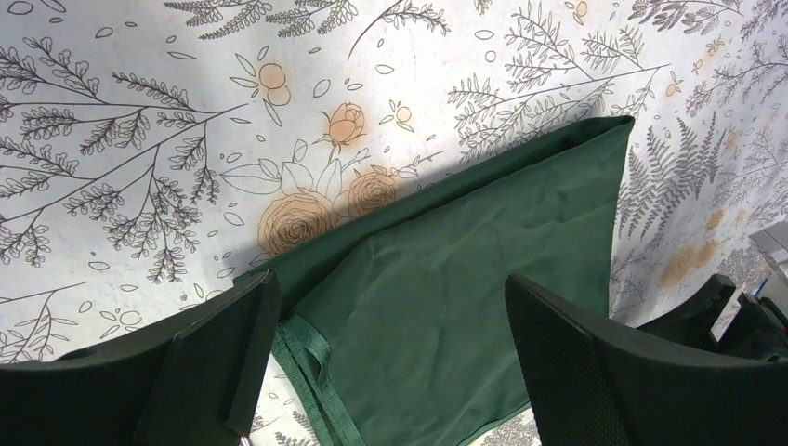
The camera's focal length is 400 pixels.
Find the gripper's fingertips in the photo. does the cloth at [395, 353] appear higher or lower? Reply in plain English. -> The cloth at [395, 353] is lower in the photo.
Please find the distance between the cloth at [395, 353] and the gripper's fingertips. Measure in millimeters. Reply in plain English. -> 117 millimetres in a straight line.
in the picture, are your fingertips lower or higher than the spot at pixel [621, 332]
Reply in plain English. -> In the picture, the fingertips appear higher than the spot at pixel [621, 332].
